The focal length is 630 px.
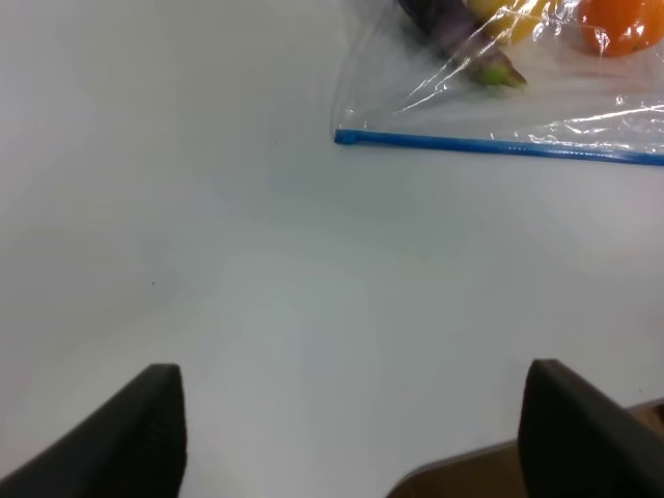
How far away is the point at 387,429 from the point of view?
29.3 centimetres

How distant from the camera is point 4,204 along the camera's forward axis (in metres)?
0.327

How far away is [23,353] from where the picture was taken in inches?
11.45

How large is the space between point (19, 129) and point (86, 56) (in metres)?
0.066

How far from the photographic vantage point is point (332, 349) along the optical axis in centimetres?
30.8

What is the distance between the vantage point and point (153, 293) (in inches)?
12.28

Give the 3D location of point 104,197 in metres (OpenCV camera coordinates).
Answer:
(-0.124, -0.029, 0.336)

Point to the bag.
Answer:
(581, 103)

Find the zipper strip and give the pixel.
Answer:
(498,145)

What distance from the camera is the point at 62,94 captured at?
1.207ft

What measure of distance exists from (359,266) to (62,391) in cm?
15.4

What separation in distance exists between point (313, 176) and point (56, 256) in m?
0.141

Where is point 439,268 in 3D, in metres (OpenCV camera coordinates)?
(0.055, 0.008, 0.340)

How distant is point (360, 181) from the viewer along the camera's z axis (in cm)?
36.3

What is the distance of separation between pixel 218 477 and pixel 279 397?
43 mm

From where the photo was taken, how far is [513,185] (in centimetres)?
37.7
